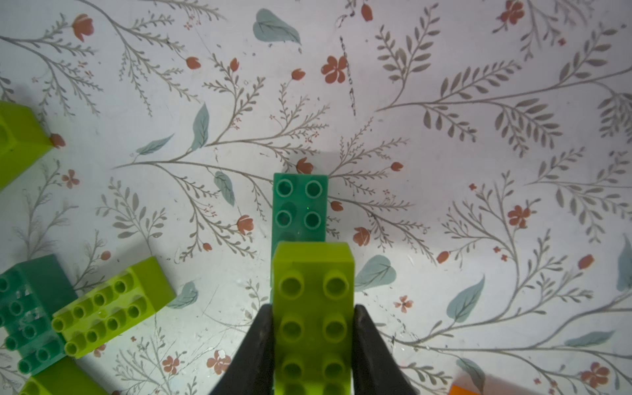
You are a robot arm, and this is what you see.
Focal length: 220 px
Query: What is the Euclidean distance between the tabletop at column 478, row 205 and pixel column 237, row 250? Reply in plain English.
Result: 15.9 centimeters or so.
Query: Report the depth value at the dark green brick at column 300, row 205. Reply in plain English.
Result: Around 12.6 centimeters.
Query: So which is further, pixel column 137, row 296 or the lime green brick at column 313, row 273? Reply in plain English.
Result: Pixel column 137, row 296 is the farther one.
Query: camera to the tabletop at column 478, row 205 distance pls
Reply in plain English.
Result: The camera is 13.8 centimeters from the tabletop at column 478, row 205.
